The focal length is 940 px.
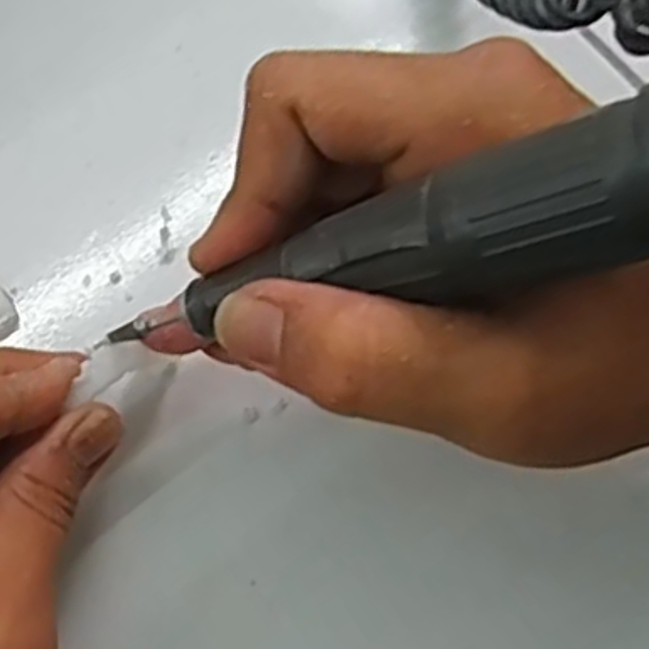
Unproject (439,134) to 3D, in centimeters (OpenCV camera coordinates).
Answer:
(2.2, -3.8, 19.3)

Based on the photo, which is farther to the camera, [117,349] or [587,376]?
[117,349]

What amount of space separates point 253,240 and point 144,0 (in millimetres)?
146

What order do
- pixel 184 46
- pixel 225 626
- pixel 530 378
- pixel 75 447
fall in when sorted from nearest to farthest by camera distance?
pixel 530 378, pixel 75 447, pixel 225 626, pixel 184 46

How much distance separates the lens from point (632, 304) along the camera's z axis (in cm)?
20.0

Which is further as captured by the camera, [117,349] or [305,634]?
[305,634]

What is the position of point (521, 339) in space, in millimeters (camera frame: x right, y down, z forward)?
(38, 3, 193)

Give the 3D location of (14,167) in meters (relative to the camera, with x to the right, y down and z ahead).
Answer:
(-0.102, -0.052, 0.297)

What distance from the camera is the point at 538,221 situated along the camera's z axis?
0.171 metres

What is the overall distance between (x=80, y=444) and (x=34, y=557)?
1.25 inches

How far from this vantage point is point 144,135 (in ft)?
0.992

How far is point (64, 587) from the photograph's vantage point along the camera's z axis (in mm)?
267

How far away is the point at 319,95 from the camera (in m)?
0.195

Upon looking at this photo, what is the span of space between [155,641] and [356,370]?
0.131 metres

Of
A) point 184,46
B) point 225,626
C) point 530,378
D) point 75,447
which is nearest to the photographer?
point 530,378

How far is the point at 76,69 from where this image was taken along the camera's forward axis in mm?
307

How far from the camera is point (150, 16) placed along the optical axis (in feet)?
1.033

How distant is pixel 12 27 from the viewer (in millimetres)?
307

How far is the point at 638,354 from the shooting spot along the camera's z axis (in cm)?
20.1

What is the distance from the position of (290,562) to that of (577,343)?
12.1cm

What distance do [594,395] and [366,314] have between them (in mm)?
49

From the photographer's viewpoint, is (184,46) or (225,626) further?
(184,46)

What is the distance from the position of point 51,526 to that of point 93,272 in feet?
0.298
